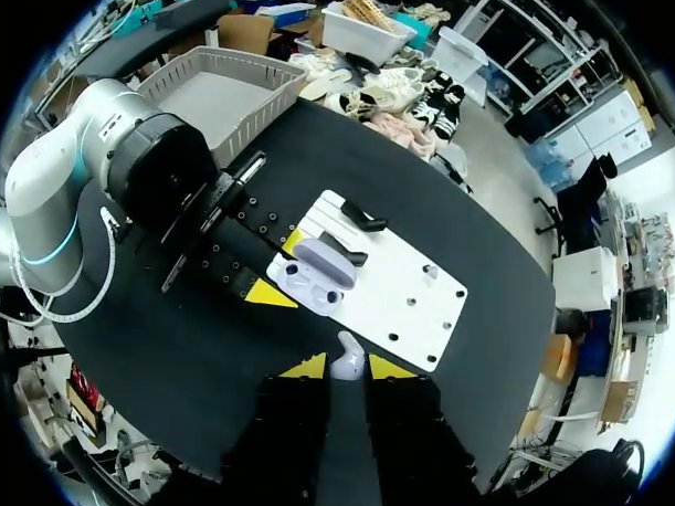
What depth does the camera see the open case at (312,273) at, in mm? 160
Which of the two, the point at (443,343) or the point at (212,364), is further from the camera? point at (443,343)
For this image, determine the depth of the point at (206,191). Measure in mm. 149
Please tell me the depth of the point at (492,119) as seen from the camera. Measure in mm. 1913
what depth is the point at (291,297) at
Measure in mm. 162
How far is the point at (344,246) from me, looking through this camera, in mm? 318
